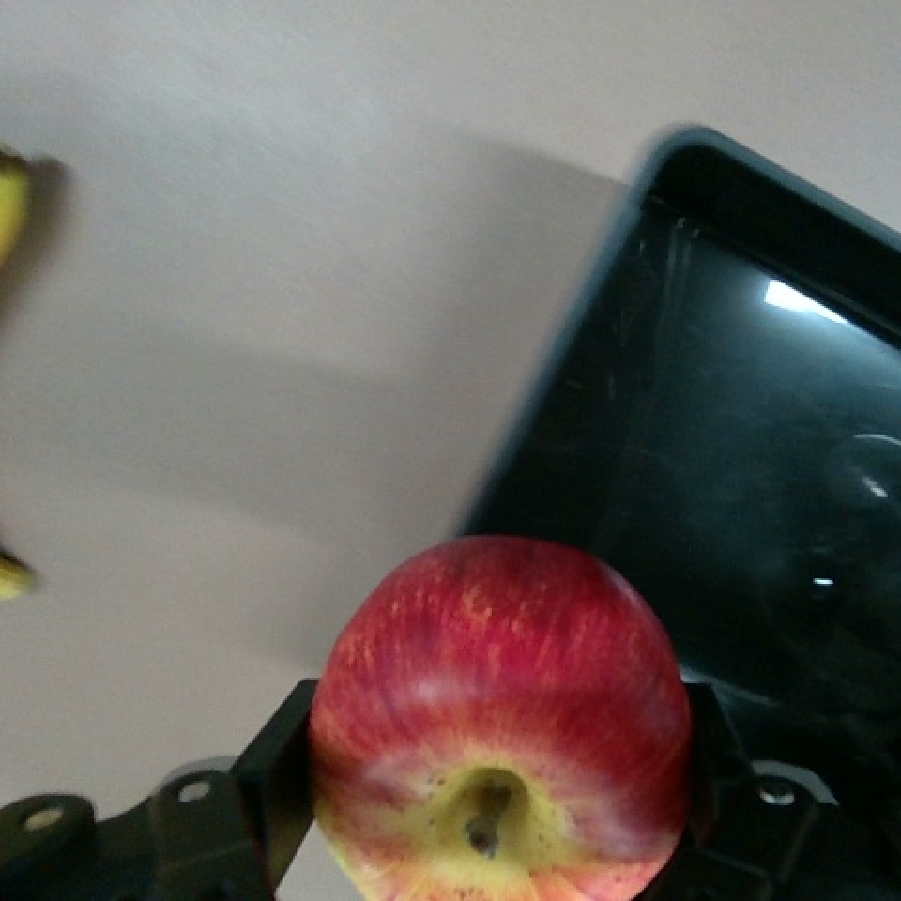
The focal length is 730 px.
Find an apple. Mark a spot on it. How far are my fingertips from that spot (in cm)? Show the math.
Where the fingertips would meet: pixel (506, 733), depth: about 16.4 cm
Apple: pixel (502, 721), depth: about 11.3 cm
Forward = object depth - fingertip depth = 11.3 - 16.4 = -5.1 cm
Right of the fingertips: about 0.3 cm
Down from the fingertips: about -2.1 cm
Distance = sqrt(forward^2 + right^2 + down^2) = sqrt((-5.1)^2 + 0.3^2 + (-2.1)^2) = 5.5 cm
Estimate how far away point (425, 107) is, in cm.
27.1
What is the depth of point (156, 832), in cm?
10.1
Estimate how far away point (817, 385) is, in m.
0.30
